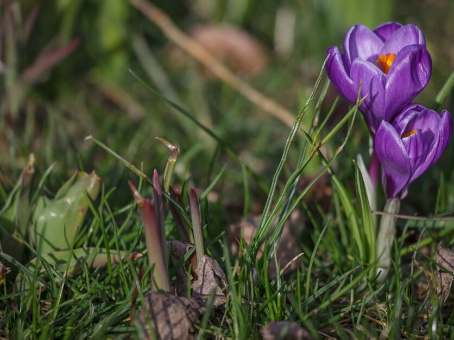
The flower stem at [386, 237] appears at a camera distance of 14.5 in.
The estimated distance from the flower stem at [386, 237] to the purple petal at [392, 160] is 1.8 in.
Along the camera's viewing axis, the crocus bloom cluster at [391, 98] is 13.1 in out.
